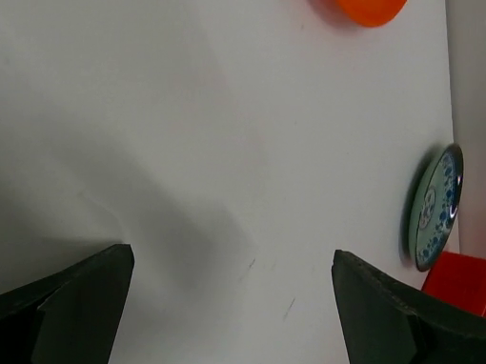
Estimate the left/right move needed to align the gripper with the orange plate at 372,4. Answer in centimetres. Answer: right: 8.6
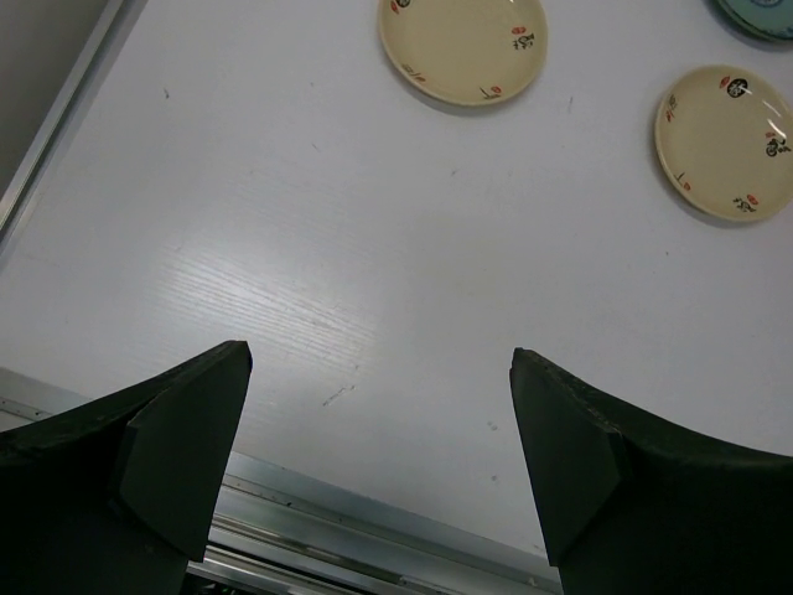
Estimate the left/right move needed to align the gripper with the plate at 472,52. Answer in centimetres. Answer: right: 7.0
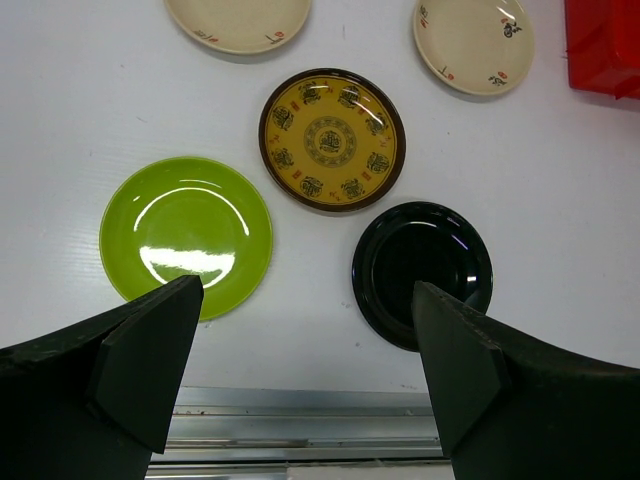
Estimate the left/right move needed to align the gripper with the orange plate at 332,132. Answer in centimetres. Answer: right: 1.7
